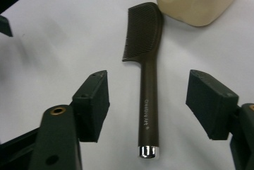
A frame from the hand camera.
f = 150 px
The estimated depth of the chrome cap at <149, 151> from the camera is 12.7 centimetres.
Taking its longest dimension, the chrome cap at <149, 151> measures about 1.5 centimetres.
